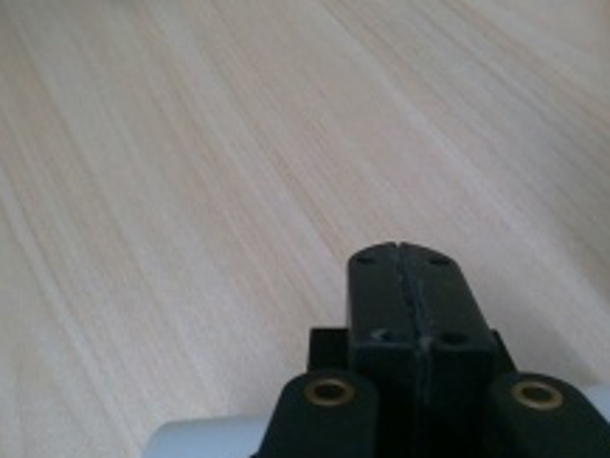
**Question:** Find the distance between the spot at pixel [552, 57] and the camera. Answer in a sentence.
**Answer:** Relative to the camera, the spot at pixel [552, 57] sits at a depth of 6.0 in.

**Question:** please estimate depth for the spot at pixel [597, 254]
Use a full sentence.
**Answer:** The distance from the camera to the spot at pixel [597, 254] comes out to 5.1 in.

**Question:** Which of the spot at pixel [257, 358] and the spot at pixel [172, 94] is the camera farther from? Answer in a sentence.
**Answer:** When the spot at pixel [257, 358] and the spot at pixel [172, 94] are compared by camera distance, the farther is the spot at pixel [172, 94].

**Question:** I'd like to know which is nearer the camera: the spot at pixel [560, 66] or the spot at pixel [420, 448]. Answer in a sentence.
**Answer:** For the spot at pixel [560, 66] versus the spot at pixel [420, 448], closer to the camera is the spot at pixel [420, 448].

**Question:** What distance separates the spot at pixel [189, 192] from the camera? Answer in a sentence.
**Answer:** The spot at pixel [189, 192] has a depth from the camera of 6.4 in.

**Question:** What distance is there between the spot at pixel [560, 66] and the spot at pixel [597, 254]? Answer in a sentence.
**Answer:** The actual distance between the spot at pixel [560, 66] and the spot at pixel [597, 254] is close to 2.0 in.

